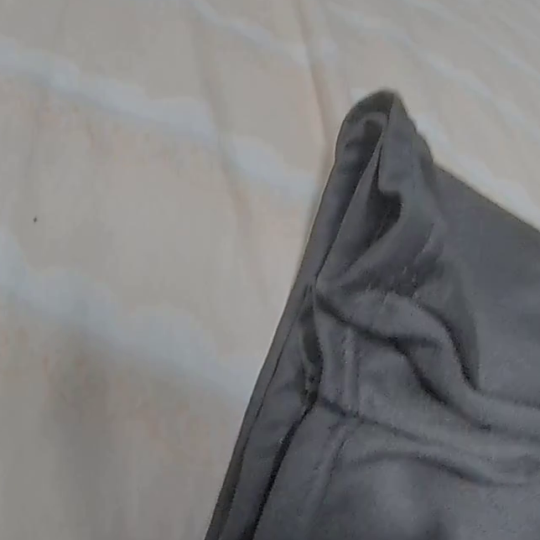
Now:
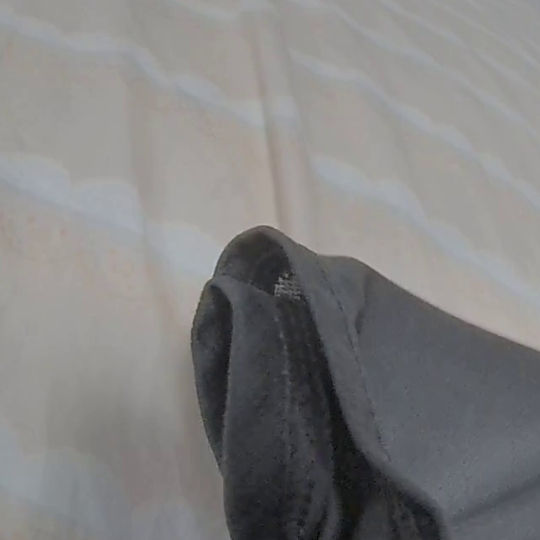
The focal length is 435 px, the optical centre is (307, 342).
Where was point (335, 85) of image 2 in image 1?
[367, 32]
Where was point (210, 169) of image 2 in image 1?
[266, 95]
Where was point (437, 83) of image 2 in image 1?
[455, 35]
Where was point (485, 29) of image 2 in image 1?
out of view
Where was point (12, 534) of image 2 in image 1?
[116, 378]
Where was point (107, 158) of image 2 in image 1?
[179, 82]
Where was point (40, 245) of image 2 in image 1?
[129, 147]
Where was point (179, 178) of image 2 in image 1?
[242, 101]
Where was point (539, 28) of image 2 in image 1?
out of view
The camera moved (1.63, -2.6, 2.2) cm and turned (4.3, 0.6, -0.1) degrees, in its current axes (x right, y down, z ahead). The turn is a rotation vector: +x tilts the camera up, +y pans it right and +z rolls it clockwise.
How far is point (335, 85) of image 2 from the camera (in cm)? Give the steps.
Same point in image 1: (367, 32)
Lens distortion: too large to triangulate
Estimated depth ≈ 19.4 cm
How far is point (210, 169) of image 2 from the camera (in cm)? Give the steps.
Same point in image 1: (266, 95)
Lens distortion: too large to triangulate
Estimated depth ≈ 14.6 cm
